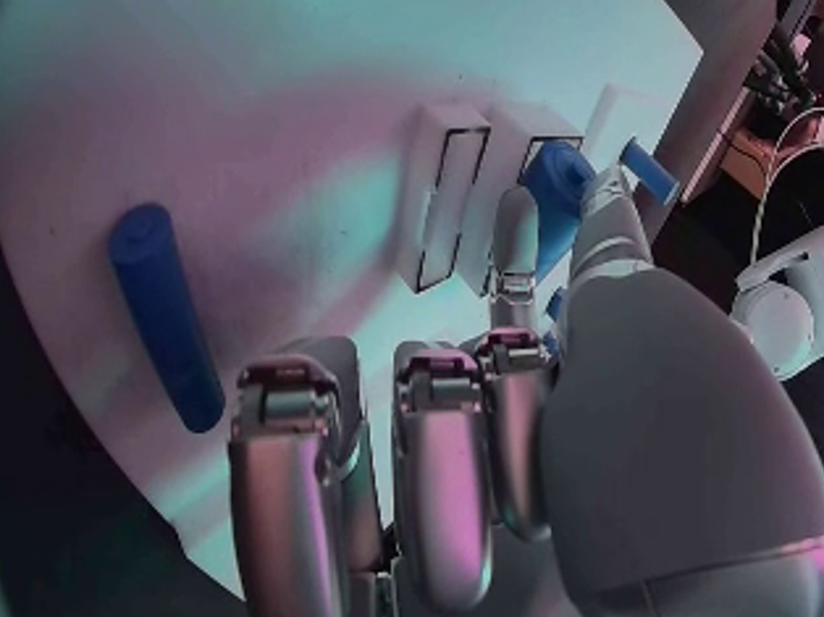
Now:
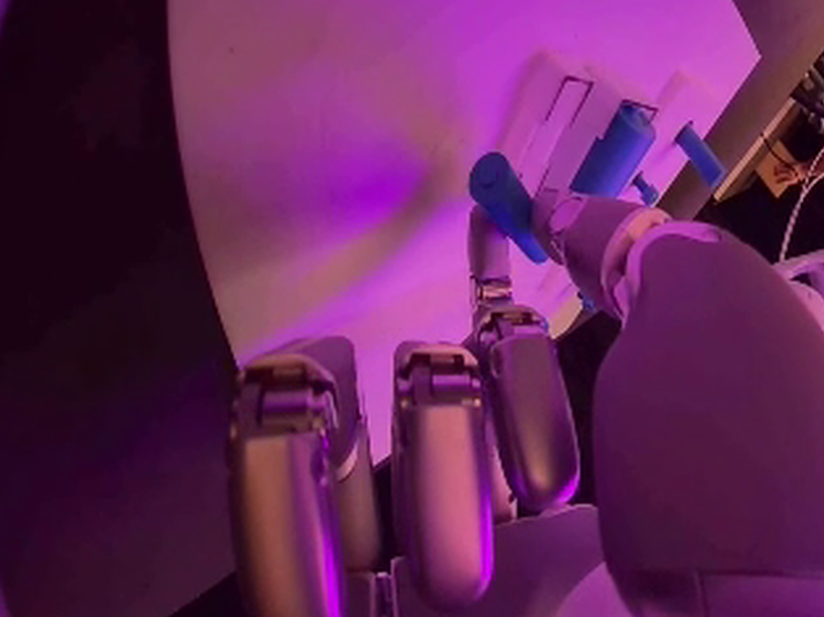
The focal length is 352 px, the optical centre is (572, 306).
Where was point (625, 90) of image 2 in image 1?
[534, 126]
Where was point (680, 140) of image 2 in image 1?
[625, 159]
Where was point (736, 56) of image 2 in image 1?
[676, 57]
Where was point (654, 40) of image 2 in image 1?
[571, 58]
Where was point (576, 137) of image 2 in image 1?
[485, 193]
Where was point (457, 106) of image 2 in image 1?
[329, 196]
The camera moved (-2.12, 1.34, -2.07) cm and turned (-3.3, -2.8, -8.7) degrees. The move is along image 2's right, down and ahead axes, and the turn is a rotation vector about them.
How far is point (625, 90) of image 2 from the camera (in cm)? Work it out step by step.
Same point in image 1: (534, 126)
Lens distortion: too large to triangulate
Depth by eye ≈ 14.2 cm
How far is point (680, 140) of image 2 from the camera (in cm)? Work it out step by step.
Same point in image 1: (625, 159)
Lens distortion: too large to triangulate
Depth by eye ≈ 24.6 cm
